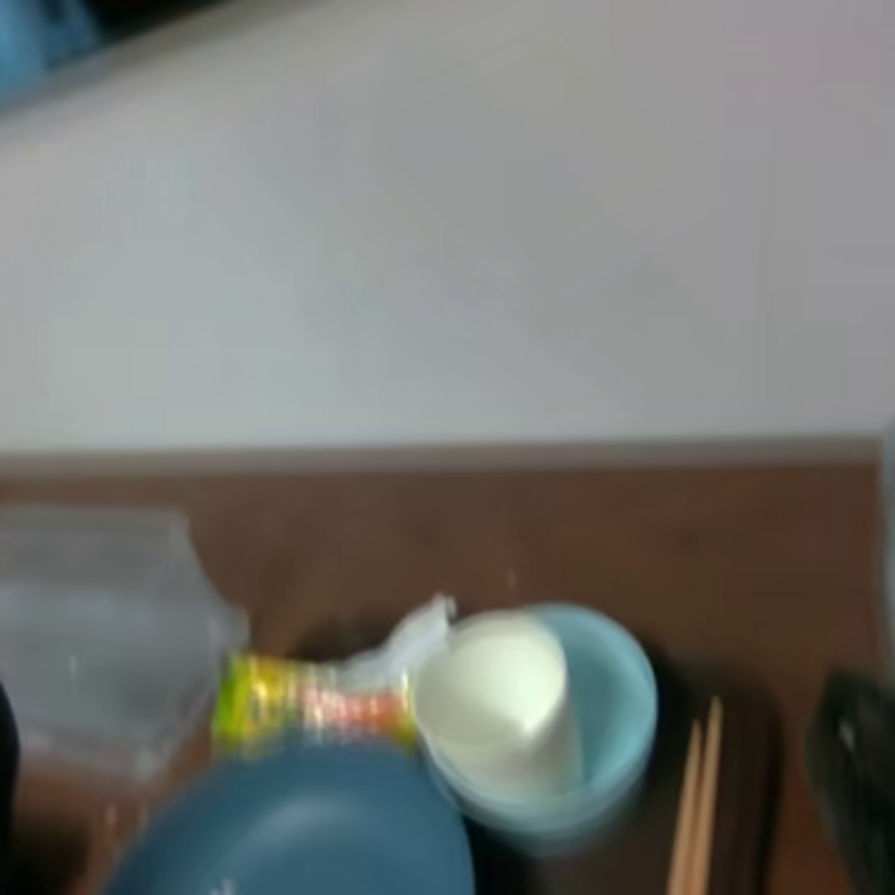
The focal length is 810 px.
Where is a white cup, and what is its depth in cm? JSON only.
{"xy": [491, 694], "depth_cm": 39.2}
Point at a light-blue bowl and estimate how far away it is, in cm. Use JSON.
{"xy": [550, 821], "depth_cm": 38.7}
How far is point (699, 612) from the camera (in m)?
0.47
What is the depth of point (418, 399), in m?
0.70
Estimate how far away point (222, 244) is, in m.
0.67
